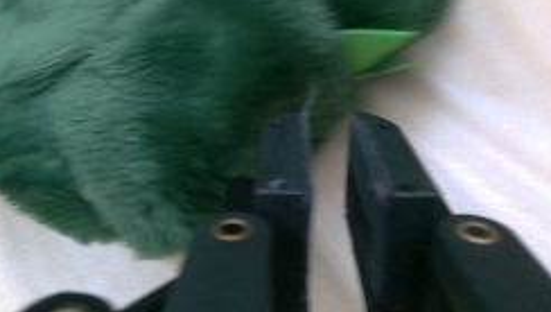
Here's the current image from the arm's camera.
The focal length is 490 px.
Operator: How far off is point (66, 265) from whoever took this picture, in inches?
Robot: ~5.9 in.
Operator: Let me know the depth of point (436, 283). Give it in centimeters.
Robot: ~7.1 cm.
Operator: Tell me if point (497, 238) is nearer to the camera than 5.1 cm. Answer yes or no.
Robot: No.
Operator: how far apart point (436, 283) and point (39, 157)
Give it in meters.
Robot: ~0.086 m.
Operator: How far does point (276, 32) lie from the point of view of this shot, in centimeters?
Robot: ~10.9 cm.
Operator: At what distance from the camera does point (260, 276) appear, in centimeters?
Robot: ~6.2 cm.
